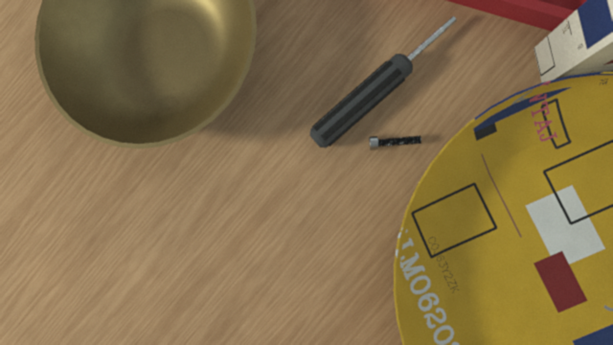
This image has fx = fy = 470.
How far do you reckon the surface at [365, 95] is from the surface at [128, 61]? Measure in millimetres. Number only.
169
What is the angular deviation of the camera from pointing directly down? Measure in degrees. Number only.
8
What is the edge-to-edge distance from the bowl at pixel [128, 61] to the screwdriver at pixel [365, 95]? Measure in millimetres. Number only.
53
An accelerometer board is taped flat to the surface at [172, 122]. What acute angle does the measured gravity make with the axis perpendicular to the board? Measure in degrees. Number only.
45
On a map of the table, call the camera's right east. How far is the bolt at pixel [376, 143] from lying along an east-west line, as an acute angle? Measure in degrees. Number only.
4
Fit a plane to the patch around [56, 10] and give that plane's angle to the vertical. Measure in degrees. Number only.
27
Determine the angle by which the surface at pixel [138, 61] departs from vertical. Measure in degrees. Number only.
90
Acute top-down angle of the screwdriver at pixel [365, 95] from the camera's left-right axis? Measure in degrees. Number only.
41
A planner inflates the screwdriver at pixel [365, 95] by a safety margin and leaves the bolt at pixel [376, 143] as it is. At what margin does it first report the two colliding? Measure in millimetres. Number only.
12
